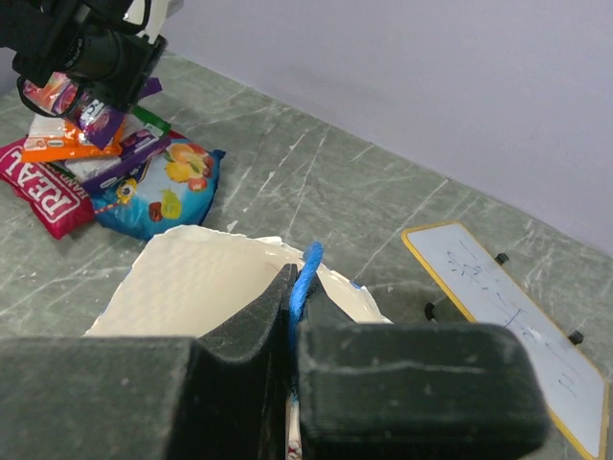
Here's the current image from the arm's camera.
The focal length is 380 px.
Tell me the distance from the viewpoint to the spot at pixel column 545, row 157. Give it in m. About 0.57 meters.
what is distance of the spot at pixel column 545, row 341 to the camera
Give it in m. About 0.48 meters.
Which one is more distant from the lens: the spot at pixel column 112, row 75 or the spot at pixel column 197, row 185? The spot at pixel column 197, row 185.
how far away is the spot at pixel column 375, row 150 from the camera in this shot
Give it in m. About 0.70 meters.
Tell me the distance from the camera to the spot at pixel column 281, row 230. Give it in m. About 0.60 meters.
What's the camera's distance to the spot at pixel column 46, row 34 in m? About 0.29 meters.
